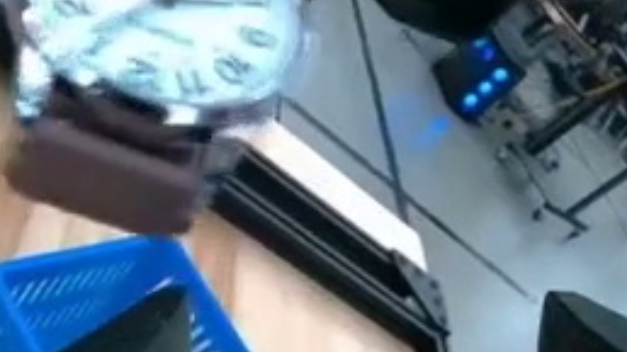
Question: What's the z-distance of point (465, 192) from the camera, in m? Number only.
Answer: 4.204

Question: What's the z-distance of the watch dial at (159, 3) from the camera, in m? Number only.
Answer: 0.097

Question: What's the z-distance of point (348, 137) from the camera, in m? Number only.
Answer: 3.502

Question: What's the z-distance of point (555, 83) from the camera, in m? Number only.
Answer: 5.132

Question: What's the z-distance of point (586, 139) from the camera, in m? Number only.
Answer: 5.170

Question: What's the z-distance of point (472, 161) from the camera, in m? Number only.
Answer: 4.712

